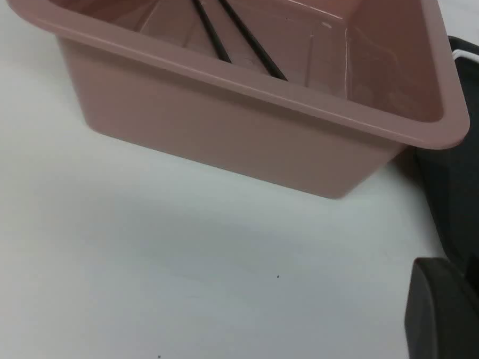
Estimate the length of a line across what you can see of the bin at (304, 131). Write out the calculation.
True size ≈ 20.6 cm
Edges: (74, 86), (460, 86)
Size in pixels = 460 − 74 = 386 px
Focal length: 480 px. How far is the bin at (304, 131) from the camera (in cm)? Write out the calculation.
Distance = focal length × true size ÷ size in pixels = 480 × 20.6 ÷ 386 = 25.6 cm
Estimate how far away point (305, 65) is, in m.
0.40
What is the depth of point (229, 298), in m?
0.24
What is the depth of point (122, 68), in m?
0.22
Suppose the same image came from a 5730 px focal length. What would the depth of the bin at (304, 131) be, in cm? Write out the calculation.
Distance = focal length × true size ÷ size in pixels = 5730 × 20.6 ÷ 386 = 305.8 cm
